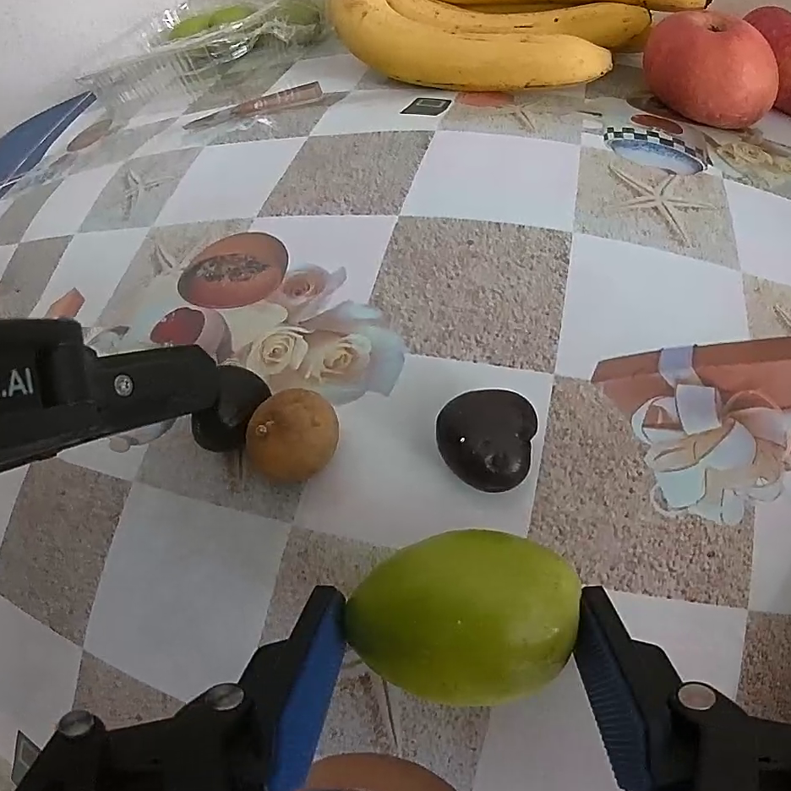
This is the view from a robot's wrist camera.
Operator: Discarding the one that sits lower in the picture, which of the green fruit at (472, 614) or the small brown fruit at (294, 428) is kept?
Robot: the small brown fruit
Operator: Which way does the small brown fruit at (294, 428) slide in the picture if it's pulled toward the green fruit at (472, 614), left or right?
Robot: right
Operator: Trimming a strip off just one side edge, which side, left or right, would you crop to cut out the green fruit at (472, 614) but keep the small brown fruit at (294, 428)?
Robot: right
